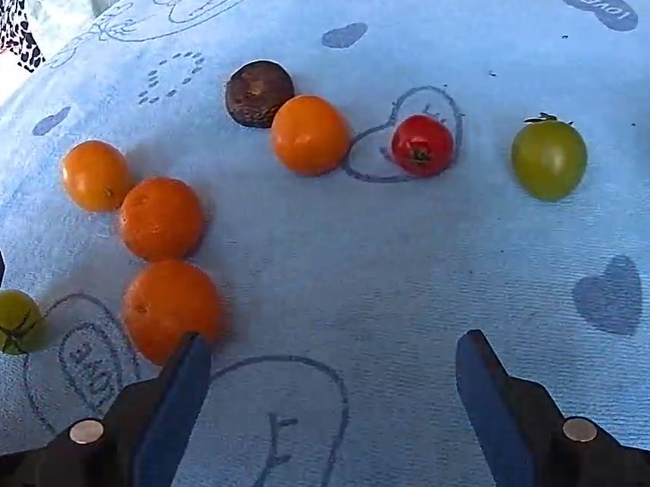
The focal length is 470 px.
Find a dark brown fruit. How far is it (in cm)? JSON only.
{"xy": [256, 92], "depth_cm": 25.3}
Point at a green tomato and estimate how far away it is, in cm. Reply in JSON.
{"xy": [546, 150], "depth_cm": 17.6}
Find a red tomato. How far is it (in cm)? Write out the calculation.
Location: (424, 147)
Edges: (397, 125), (447, 167)
Size in the image = √((447 - 397)² + (167 - 125)²) = 65 px
Real size ≈ 2.9 cm
Distance = focal length · real size / size in the image = 470 · 2.9 / 65 = 21.0 cm
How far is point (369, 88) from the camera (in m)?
0.271
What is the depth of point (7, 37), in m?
0.936
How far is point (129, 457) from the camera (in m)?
0.069
